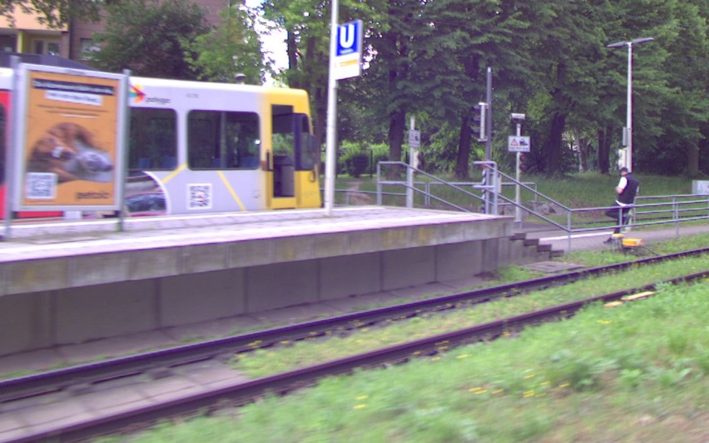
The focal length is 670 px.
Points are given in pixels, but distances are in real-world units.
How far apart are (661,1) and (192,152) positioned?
77.3ft

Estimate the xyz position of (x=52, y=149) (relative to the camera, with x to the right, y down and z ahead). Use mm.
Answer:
(-4017, -940, 9208)

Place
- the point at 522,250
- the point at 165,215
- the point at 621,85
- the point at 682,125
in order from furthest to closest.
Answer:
the point at 682,125 → the point at 621,85 → the point at 522,250 → the point at 165,215

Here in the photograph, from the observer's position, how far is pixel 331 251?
9.37 m

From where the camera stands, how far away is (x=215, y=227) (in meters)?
9.76

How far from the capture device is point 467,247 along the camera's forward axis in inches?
473

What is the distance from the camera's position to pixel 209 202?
13101 mm

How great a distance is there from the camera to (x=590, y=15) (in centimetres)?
2954

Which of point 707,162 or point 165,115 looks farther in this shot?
point 707,162

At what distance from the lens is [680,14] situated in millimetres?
28895

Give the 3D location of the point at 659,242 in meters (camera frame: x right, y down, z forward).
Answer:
(6.97, 0.47, 15.11)

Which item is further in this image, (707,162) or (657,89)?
(707,162)

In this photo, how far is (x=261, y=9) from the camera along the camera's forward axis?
20930mm

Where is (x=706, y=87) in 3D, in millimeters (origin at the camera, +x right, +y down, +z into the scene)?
(17018, -6165, 31006)

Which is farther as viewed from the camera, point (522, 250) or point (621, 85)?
point (621, 85)

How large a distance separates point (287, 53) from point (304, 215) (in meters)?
13.1

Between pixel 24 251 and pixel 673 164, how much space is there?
43450mm

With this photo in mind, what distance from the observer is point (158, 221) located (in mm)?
10915

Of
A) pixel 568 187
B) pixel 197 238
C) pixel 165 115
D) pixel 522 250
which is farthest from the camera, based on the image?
pixel 568 187

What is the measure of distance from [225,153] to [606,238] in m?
9.23

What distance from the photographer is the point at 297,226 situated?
9.58 meters

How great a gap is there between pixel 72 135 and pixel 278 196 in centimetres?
518

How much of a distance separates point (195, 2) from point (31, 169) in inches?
864
